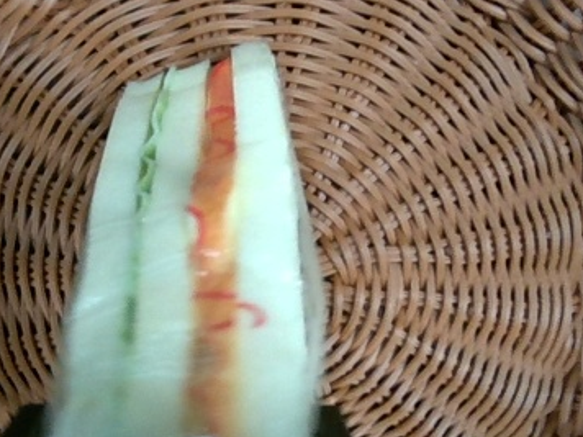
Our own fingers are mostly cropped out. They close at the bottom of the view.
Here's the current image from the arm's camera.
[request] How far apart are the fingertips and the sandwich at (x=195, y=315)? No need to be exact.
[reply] 0.04 meters
